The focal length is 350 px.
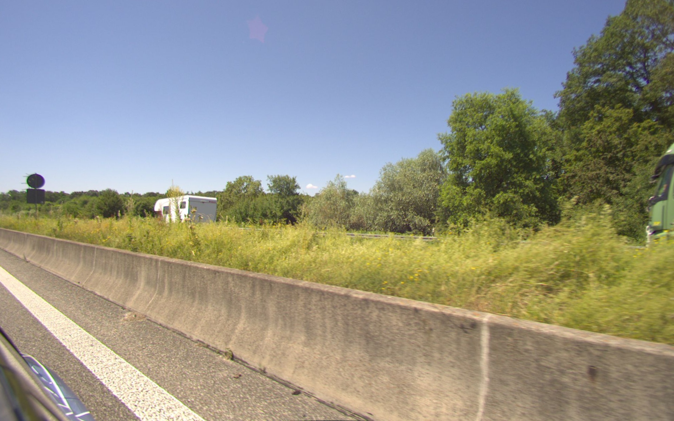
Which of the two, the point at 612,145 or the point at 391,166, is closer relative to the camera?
the point at 612,145

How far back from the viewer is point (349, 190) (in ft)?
133

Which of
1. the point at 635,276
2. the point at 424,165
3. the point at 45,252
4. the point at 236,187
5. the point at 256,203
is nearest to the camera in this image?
the point at 635,276

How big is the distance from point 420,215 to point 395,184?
4.04 meters

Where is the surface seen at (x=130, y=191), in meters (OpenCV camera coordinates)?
(-5.14, -0.43, 8.94)

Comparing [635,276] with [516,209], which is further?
[516,209]

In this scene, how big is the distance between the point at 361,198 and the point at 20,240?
2825 centimetres

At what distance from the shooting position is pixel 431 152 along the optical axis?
117 ft

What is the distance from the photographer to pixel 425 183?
35190 mm

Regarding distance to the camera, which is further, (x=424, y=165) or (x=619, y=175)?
(x=424, y=165)

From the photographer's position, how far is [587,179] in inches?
1066

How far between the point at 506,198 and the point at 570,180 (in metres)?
14.7

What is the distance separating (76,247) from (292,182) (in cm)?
4774

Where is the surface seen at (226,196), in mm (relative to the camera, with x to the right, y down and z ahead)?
(-23641, -2891, 79045)

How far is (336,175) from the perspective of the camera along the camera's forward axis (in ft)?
130

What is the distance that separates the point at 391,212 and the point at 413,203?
9.89 feet

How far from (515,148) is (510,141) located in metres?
0.62

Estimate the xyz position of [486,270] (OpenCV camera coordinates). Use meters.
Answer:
(1.31, 0.51, 2.98)

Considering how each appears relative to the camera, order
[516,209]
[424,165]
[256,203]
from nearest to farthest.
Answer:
[516,209], [424,165], [256,203]

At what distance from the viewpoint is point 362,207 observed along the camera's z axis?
122ft

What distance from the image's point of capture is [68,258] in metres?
8.34

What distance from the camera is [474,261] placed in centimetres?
328

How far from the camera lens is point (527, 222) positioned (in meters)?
24.2
